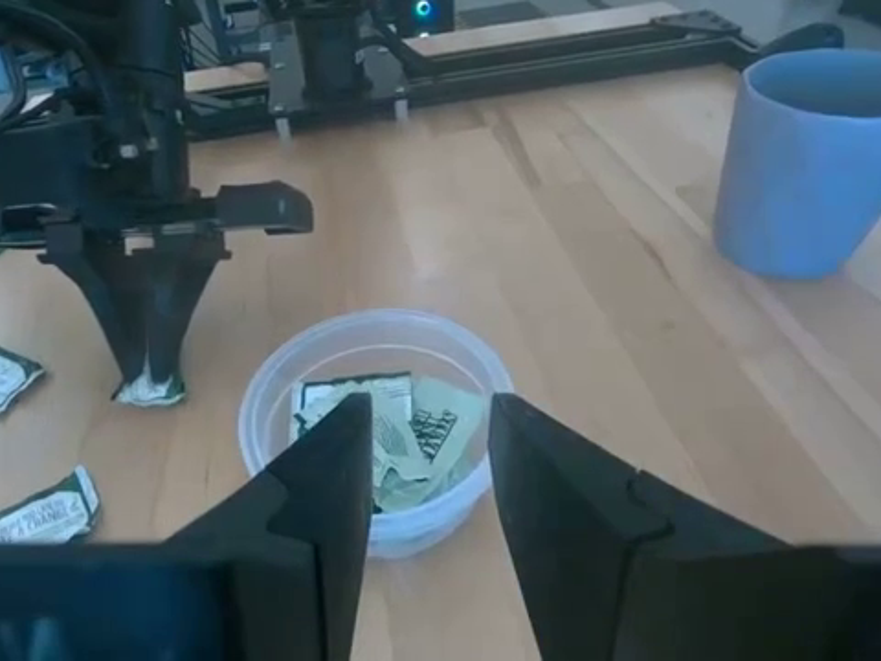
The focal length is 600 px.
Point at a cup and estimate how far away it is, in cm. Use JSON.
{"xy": [799, 199], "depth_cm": 30.1}
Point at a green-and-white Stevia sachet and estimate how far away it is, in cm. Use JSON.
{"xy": [54, 516], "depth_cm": 26.4}
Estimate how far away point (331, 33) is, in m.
0.499
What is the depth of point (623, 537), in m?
0.061
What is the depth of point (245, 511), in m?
0.063
